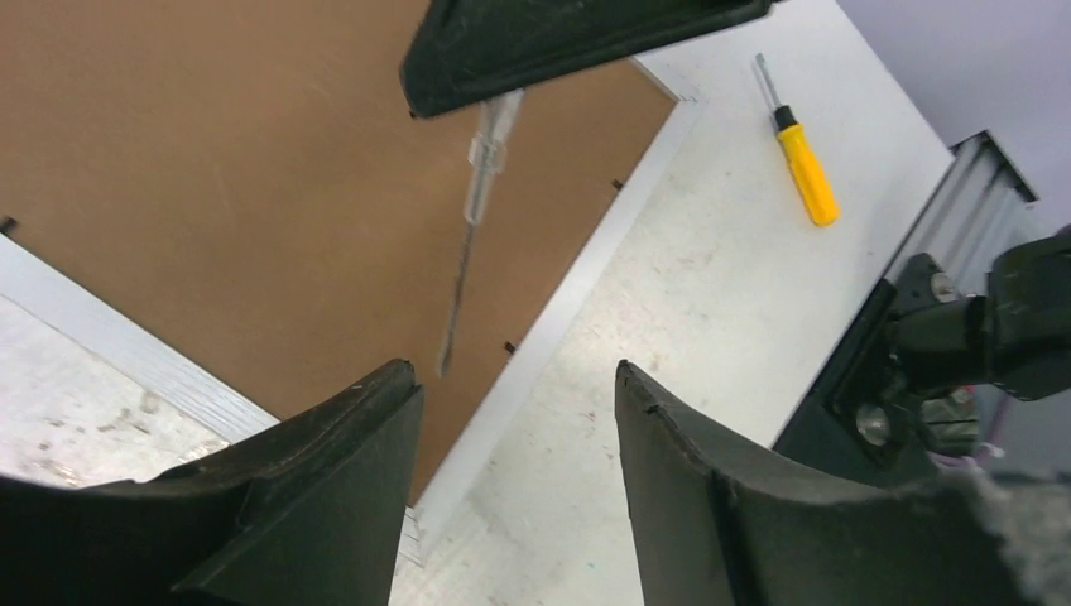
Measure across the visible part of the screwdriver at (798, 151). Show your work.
Actual size: about 15.5 cm
Edges: (758, 54), (829, 224)
Apparent size = sqrt((829 - 758)^2 + (224 - 54)^2) = 184 px
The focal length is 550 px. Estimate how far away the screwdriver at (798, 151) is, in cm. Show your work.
Depth = focal length * actual size / apparent size = 550 * 15.5 / 184 = 46.3 cm
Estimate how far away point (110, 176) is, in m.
0.230
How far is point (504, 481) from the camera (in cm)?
28.6
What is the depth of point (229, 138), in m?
0.253
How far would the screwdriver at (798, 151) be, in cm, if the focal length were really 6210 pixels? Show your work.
Depth = focal length * actual size / apparent size = 6210 * 15.5 / 184 = 523.1 cm
